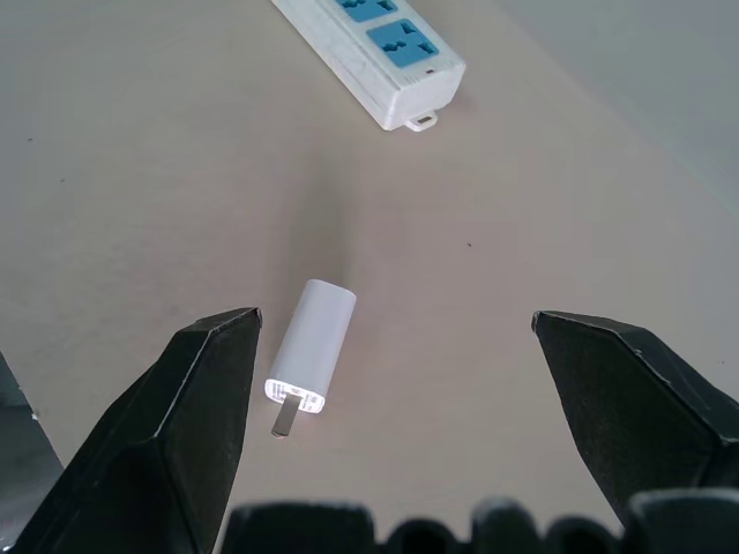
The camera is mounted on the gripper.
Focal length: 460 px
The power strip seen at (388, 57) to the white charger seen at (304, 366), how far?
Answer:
18.6 cm
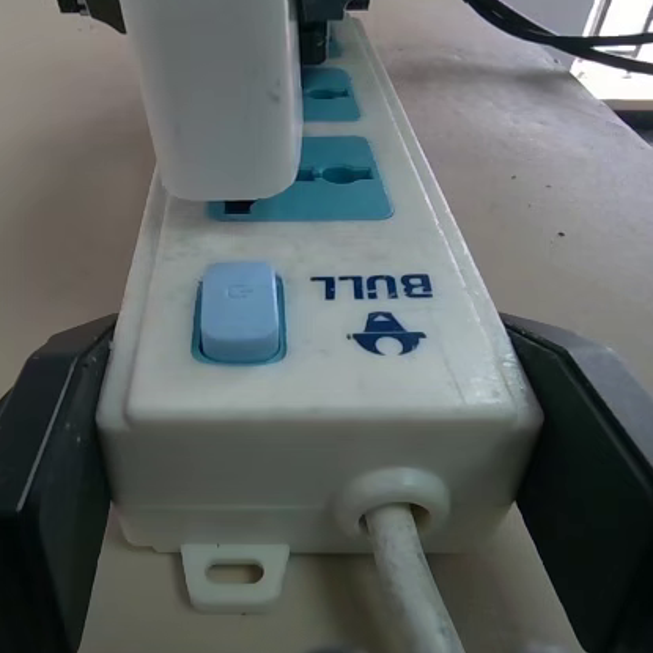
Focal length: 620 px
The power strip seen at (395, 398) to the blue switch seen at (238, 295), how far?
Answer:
2.6 cm
